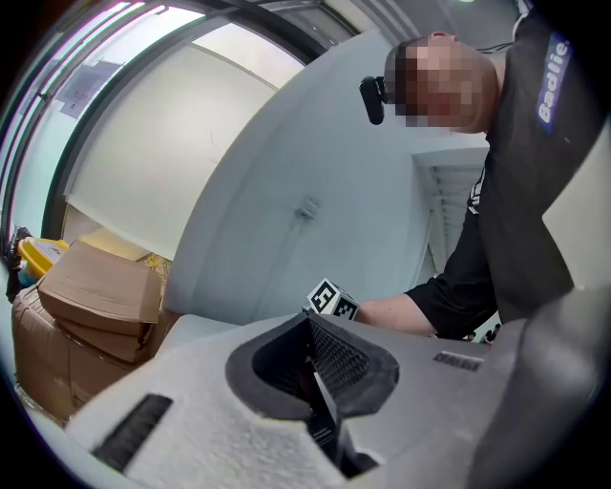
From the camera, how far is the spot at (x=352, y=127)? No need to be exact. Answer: Maybe 647mm.
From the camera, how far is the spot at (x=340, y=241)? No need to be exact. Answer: Maybe 715mm.
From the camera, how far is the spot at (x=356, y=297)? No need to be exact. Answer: Maybe 888mm.
